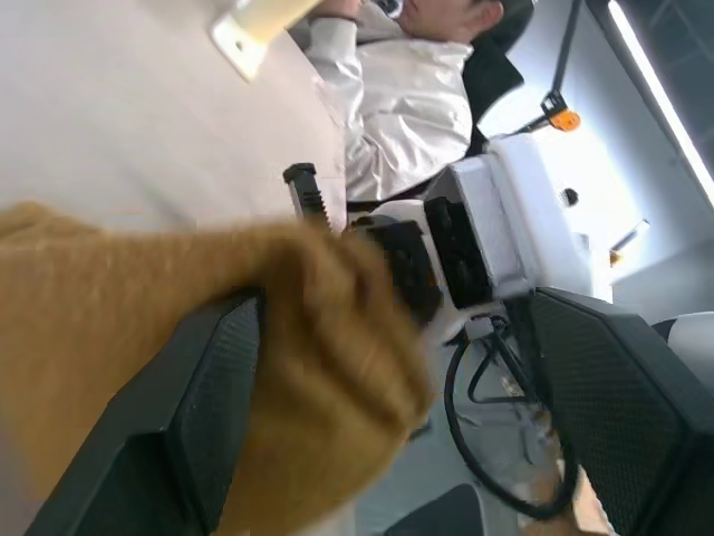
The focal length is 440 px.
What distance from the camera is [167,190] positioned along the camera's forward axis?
19.7 cm

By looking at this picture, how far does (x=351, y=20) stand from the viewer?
0.774 meters

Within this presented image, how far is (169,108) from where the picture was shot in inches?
9.08

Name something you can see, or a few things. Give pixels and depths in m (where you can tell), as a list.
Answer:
- sock (167, 334)
- white shirt (391, 99): 0.808 m

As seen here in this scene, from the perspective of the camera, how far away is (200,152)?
9.33 inches

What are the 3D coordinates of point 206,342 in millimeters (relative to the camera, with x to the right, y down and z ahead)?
(-24, 11, 70)

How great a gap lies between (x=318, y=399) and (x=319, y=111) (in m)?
0.479

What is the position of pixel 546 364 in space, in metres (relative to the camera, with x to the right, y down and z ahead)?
(0.041, 0.021, 0.096)

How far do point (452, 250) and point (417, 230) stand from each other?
0.057ft

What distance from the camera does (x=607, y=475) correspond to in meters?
0.073

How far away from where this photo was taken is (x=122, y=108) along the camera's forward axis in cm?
19.6

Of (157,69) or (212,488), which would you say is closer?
(212,488)

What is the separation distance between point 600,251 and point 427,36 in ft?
2.892

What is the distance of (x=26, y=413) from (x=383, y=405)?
0.076m

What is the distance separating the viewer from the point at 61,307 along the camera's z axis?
0.283 feet

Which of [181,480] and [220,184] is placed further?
[220,184]

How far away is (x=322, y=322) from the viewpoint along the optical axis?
100 mm

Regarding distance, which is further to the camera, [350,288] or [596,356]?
[350,288]
